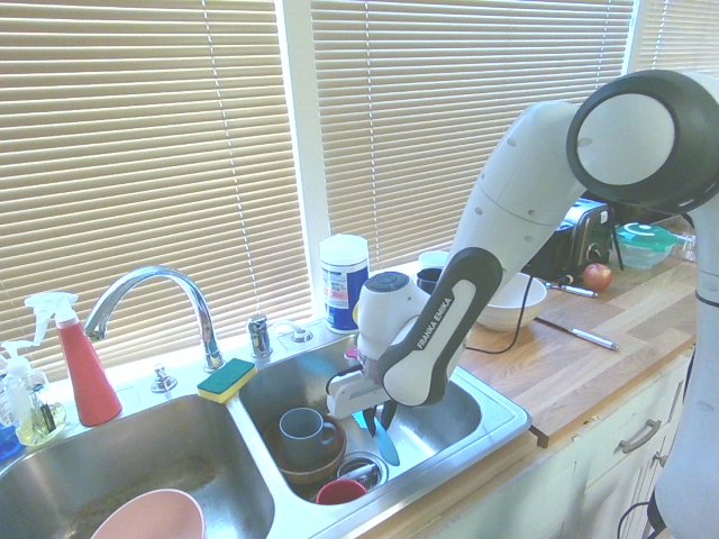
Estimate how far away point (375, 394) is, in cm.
76.7
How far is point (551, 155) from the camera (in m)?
0.434
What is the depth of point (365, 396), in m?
0.757
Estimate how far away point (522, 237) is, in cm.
48.5
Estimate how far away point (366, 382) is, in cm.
74.0
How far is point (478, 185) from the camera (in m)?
0.508
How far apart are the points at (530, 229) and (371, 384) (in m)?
0.395
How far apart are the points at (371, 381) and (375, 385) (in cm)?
2.2
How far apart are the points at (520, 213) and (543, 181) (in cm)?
4.0
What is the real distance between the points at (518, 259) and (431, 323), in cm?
12.4
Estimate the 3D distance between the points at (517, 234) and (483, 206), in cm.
4.8
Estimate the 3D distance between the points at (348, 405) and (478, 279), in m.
0.367
